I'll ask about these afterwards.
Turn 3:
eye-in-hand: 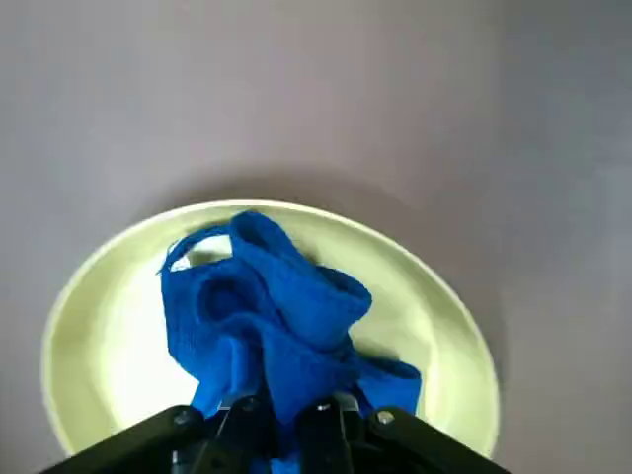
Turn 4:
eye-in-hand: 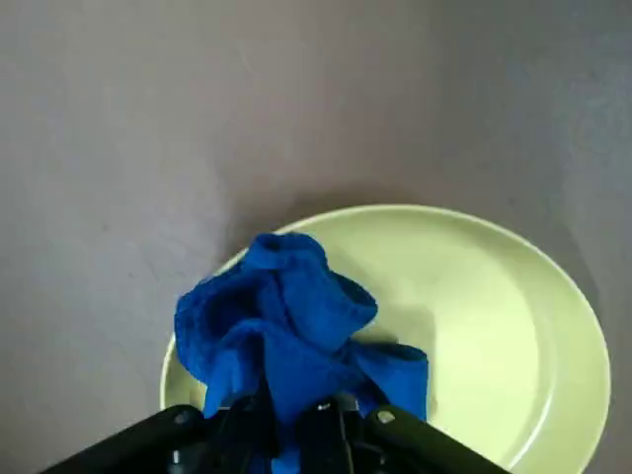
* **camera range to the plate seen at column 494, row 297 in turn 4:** 16.0 cm.
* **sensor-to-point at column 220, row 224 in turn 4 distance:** 15.3 cm.
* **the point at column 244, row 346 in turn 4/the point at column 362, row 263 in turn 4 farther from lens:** The point at column 362, row 263 in turn 4.
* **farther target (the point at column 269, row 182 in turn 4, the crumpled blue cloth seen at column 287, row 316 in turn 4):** The point at column 269, row 182 in turn 4.
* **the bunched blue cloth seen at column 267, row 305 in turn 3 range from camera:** 12.8 cm.
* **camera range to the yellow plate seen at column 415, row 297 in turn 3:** 15.4 cm.
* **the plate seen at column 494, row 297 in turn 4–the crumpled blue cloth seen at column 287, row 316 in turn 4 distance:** 9.2 cm.
